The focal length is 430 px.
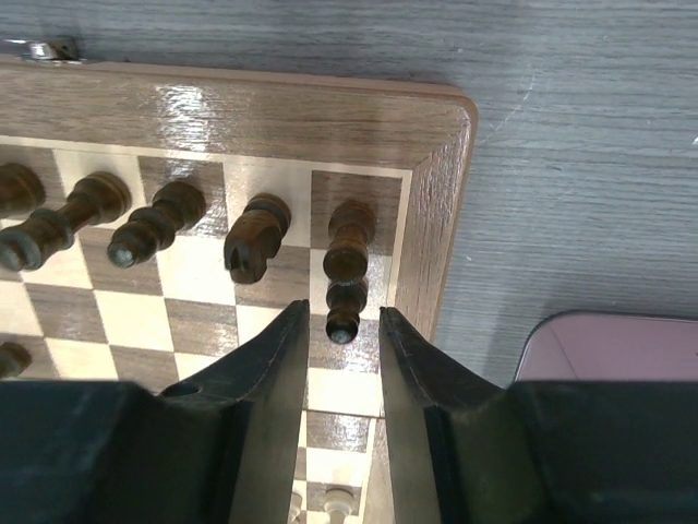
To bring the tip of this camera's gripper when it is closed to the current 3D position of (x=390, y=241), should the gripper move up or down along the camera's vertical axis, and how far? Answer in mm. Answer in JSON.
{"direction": "up", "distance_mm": 25}

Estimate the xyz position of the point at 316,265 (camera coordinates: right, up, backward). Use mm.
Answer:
(-13, -2, -163)

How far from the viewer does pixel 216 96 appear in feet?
0.441

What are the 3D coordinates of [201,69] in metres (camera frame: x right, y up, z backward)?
(-0.052, 0.067, -0.147)

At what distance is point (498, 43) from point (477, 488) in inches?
5.52

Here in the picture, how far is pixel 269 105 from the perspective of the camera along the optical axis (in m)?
0.135

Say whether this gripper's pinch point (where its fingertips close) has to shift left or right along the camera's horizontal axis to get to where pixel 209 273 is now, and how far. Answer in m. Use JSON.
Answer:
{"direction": "left", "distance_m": 0.053}

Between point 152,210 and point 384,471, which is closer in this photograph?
point 152,210

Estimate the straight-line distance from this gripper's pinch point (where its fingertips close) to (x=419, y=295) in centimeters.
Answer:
3.4

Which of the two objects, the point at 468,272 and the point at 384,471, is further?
the point at 384,471

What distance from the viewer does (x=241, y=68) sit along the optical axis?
153 millimetres

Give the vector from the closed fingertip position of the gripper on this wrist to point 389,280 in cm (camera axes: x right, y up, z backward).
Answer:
(1.8, 1.1, -1.4)

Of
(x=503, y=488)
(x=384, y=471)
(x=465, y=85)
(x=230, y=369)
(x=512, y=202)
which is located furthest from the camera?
(x=384, y=471)

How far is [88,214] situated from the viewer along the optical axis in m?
0.138

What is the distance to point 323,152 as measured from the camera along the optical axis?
0.462ft

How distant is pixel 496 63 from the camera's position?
0.146 m

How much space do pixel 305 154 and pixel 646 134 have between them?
0.123m

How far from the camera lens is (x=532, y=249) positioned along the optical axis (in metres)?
0.180

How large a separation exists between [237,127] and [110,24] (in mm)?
63

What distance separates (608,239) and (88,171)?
20.3cm

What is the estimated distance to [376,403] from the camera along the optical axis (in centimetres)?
19.7

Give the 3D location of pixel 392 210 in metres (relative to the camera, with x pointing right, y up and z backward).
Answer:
(0.014, 0.018, -0.149)

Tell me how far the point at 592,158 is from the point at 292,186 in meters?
0.112

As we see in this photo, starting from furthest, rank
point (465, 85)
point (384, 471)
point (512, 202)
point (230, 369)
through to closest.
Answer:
point (384, 471) → point (512, 202) → point (465, 85) → point (230, 369)

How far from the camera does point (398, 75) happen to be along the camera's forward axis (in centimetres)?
15.0

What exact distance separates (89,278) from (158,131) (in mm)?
74

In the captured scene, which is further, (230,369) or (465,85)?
(465,85)
